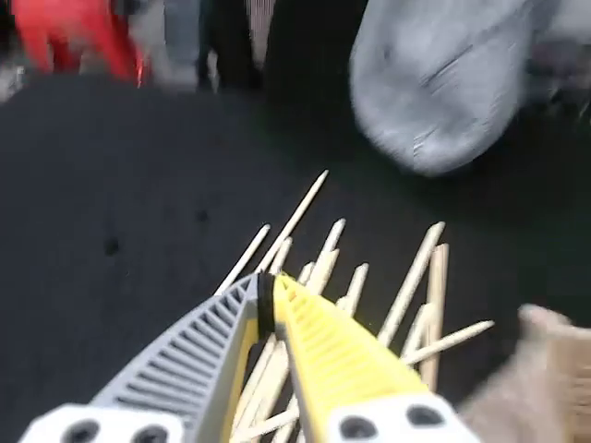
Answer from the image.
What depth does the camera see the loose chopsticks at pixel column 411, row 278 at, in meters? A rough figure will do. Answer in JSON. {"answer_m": 0.32}
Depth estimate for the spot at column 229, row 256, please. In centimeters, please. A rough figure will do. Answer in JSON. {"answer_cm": 34}
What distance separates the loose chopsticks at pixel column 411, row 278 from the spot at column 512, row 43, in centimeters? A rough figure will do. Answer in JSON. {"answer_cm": 18}
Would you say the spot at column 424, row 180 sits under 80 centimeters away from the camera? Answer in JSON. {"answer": true}
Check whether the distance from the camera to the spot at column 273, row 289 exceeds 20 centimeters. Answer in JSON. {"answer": false}
